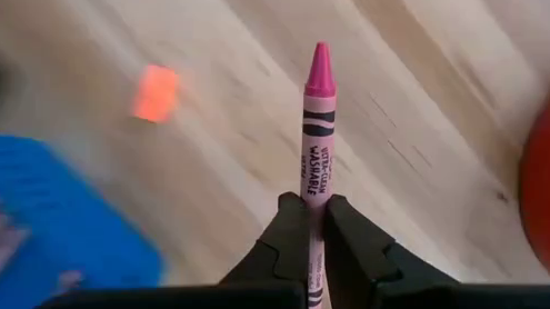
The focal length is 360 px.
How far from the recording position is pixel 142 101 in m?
0.169

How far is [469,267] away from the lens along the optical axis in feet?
0.586

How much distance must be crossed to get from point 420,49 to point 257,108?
8.0cm

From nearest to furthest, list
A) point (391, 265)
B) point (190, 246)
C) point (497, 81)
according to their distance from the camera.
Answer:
point (391, 265)
point (497, 81)
point (190, 246)

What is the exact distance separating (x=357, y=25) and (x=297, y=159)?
0.068 m

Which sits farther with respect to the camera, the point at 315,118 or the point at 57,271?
the point at 57,271

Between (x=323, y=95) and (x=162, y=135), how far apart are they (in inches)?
4.27

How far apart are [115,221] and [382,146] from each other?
0.132 meters

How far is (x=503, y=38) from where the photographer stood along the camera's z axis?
0.158 meters

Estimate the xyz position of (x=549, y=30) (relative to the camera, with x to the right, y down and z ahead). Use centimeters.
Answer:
(12.4, -5.6, 15.6)

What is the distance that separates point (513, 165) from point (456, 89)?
4.7 cm

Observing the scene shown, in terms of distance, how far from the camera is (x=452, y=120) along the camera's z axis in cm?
16.6

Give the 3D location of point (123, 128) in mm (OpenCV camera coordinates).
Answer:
(-72, -13, 175)

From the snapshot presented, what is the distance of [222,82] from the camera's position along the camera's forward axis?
169 mm

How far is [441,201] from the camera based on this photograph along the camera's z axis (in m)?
0.173

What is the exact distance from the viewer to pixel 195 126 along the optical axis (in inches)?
6.81

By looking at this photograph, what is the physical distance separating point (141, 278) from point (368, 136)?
0.119 meters

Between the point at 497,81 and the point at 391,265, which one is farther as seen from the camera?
the point at 497,81

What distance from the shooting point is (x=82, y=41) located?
168mm

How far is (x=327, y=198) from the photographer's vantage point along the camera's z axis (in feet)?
0.320

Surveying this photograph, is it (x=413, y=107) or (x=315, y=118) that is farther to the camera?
(x=413, y=107)

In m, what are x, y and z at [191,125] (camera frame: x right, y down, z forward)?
(-0.039, -0.014, 0.173)

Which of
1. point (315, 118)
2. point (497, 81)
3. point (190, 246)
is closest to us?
point (315, 118)
